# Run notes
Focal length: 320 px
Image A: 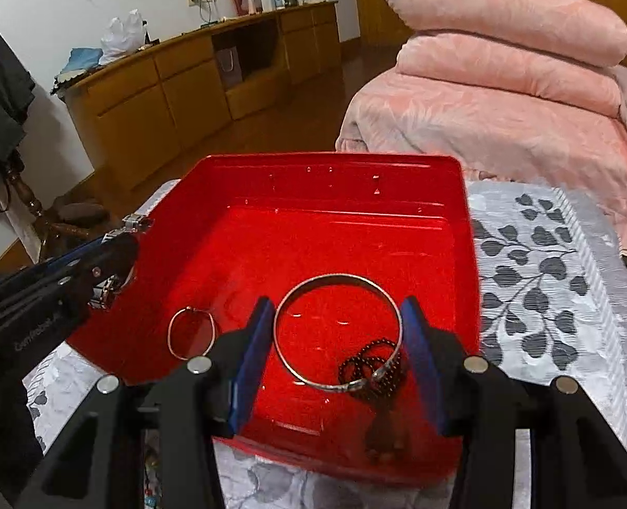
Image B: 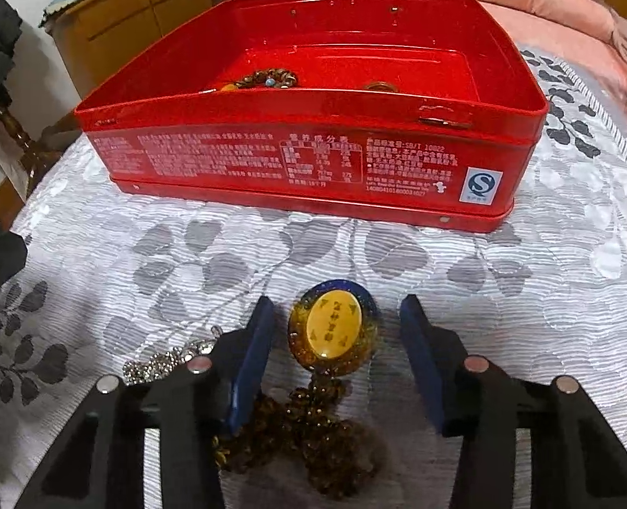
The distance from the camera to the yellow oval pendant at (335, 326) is 4.6 in.
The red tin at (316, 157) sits 4.9 in from the camera.
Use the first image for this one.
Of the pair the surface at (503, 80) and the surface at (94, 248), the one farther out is the surface at (503, 80).
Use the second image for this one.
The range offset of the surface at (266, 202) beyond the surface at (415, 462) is 2.7 in.
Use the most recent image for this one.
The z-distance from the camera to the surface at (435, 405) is 2.7 in.
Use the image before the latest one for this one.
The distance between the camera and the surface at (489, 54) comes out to 22.3 in.
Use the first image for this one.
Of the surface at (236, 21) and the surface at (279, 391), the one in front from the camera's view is the surface at (279, 391).
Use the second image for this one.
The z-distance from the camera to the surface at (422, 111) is 3.8 in.
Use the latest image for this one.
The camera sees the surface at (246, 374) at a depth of 3.3 in.
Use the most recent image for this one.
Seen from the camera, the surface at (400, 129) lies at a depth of 4.0 in.
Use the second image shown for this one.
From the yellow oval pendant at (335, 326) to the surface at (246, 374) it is 1.7 in.
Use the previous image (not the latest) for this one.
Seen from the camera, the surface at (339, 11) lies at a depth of 108.9 in.
